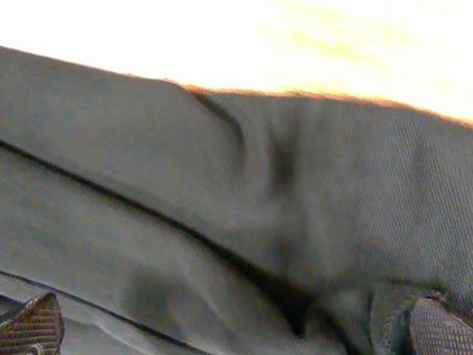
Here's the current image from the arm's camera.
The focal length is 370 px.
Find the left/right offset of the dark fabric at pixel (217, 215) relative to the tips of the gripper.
Left 10 mm

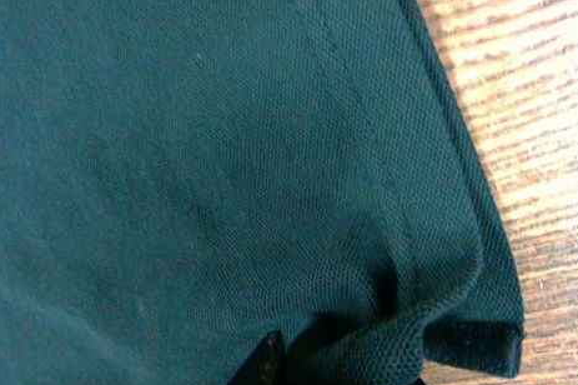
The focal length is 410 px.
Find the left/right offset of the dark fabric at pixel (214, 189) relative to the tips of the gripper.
Left 31 mm

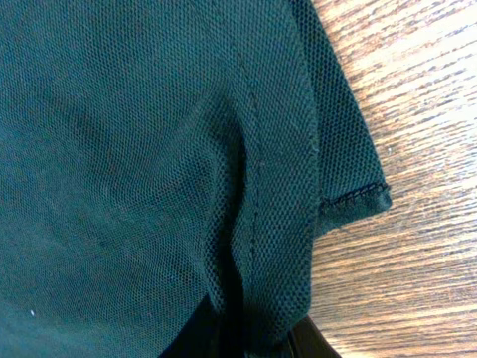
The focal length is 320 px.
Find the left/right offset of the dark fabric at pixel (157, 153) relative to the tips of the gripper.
Left 27 mm

